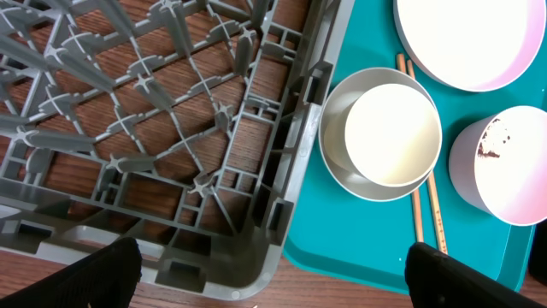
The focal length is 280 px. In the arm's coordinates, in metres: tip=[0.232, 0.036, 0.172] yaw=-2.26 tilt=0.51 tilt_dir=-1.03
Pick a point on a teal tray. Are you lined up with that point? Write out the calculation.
Teal tray: pixel (350, 239)
Where the gripper would land: (240, 194)
Gap right in the image: about 0.117 m
Gap up in the image: about -0.050 m
Image right, in the arm's axes = (cos(yaw), sin(yaw)) = (cos(-2.26), sin(-2.26)) = (-0.636, -0.772)
Image up, in the arm's axes = (-sin(yaw), cos(yaw)) = (0.772, -0.636)
Move = gap right * image right + gap up * image up = 0.117 * (-0.636, -0.772) + (-0.050) * (0.772, -0.636) = (-0.113, -0.059) m
Target = tip + move = (0.232, 0.036) + (-0.113, -0.059) = (0.119, -0.023) m
Length of the move = sqrt((-0.113)^2 + (-0.059)^2) = 0.127 m
Lined up (within 0.02 m)? 0.127 >= 0.02, so no
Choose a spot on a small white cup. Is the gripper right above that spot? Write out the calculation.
Small white cup: pixel (382, 141)
Where the gripper would land: (240, 194)
Gap right in the image: about 0.100 m
Gap up in the image: about 0.046 m
Image right, in the arm's axes = (cos(yaw), sin(yaw)) = (cos(-2.26), sin(-2.26)) = (-0.636, -0.772)
Image up, in the arm's axes = (-sin(yaw), cos(yaw)) = (0.772, -0.636)
Move = gap right * image right + gap up * image up = 0.100 * (-0.636, -0.772) + 0.046 * (0.772, -0.636) = (-0.028, -0.106) m
Target = tip + move = (0.232, 0.036) + (-0.028, -0.106) = (0.204, -0.070) m
Length of the move = sqrt((-0.028)^2 + (-0.106)^2) = 0.110 m
Lined up (within 0.02 m)? 0.110 >= 0.02, so no
